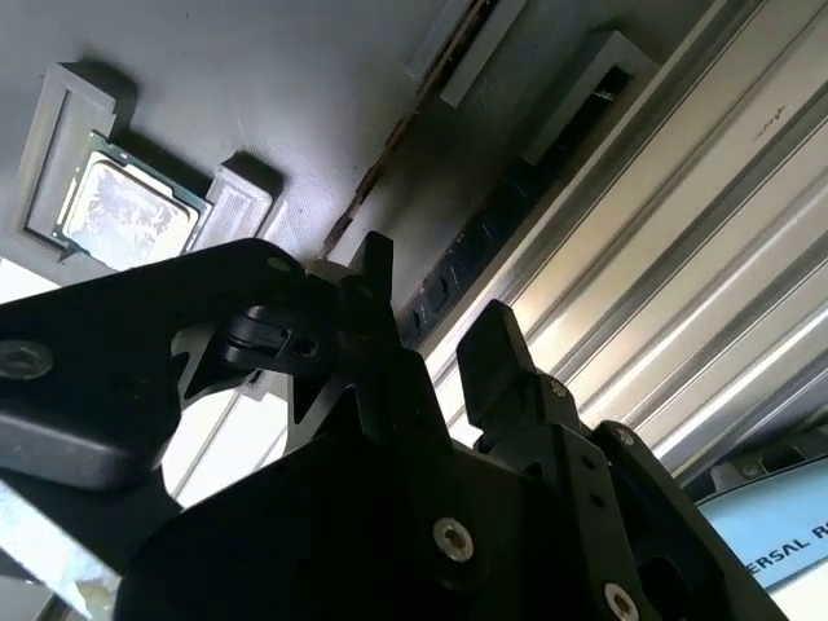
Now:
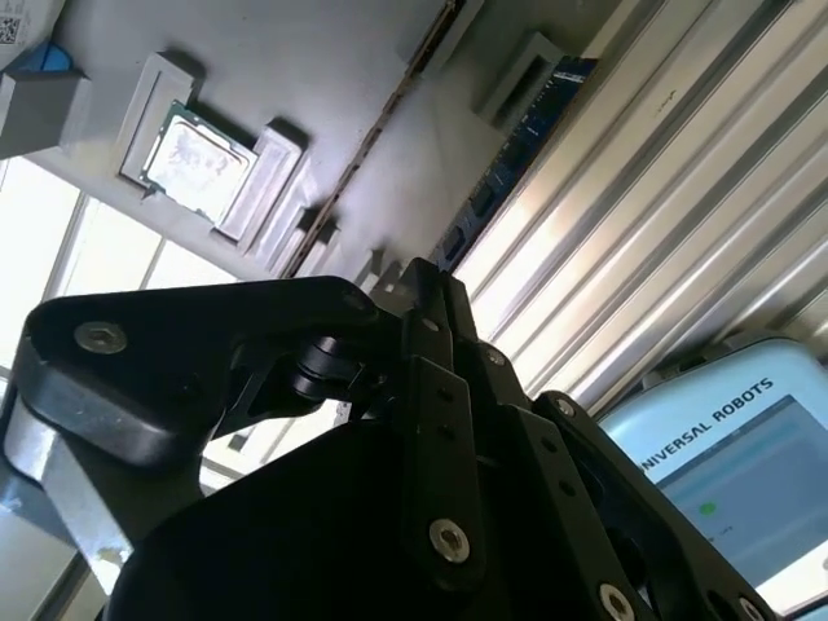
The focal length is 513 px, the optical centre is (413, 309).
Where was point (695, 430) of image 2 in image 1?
[787, 547]
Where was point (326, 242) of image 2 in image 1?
hidden
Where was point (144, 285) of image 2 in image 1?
hidden
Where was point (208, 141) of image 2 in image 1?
[143, 187]
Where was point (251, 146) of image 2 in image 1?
[203, 193]
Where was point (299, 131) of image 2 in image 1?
[269, 171]
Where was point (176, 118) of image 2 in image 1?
[96, 155]
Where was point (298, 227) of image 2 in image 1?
hidden
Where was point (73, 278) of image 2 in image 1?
out of view
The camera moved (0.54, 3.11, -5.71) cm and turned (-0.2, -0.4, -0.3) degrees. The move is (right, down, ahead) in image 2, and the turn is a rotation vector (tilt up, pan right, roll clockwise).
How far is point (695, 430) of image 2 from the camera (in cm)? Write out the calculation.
Same point in image 1: (787, 547)
Lens distortion: small
Without the rotation = (787, 547) rotated by (0.2, 0.4, 0.3) degrees = (791, 548)
Disparity in y = 548 - 430 = 118 px
Pixels from centre = 548 - 309 = 239 px
Depth = (focal length * move down - pixels from centre * move ahead) / disparity = (513 * 3.11 - 239 * (-5.71)) / 118 = (1595.43 - (-1364.69)) / 118 = 2960.12 / 118 = 25.1 cm
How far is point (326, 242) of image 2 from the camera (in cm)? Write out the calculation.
Same point in image 1: hidden, so can't triangulate
Depth by eye: about 21.6 cm
